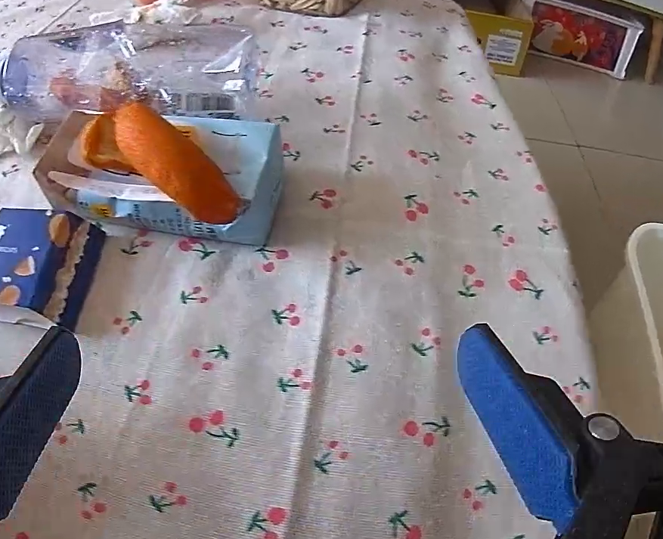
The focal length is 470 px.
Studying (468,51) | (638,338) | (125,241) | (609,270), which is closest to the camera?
(125,241)

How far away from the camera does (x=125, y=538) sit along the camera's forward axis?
13.2 centimetres

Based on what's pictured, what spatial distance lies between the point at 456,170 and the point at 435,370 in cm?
12.3

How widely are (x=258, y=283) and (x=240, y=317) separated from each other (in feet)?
0.061

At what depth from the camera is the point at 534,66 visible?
36.16 inches

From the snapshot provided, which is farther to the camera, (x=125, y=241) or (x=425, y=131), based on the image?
(x=425, y=131)

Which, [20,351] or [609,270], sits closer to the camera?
[20,351]

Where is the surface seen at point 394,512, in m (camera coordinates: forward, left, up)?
(0.148, -0.024, -0.086)

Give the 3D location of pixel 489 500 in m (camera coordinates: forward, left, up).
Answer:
(0.154, -0.061, -0.088)

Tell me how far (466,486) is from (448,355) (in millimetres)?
55

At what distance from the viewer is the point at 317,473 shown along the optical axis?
0.507 feet

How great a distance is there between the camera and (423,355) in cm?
18.6

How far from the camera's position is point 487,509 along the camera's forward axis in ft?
0.498

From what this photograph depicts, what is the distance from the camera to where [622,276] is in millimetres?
298

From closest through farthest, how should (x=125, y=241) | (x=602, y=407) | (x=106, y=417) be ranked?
(x=106, y=417) → (x=602, y=407) → (x=125, y=241)

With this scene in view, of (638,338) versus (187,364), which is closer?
(187,364)

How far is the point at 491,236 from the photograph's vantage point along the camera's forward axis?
22.8cm

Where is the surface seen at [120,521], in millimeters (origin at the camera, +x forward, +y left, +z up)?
(136, 70, -92)

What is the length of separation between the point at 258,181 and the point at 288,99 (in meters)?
0.110

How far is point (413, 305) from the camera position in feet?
0.654

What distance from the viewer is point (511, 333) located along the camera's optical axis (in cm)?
19.7

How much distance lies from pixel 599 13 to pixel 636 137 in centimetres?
30.5

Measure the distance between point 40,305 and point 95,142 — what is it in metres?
0.082
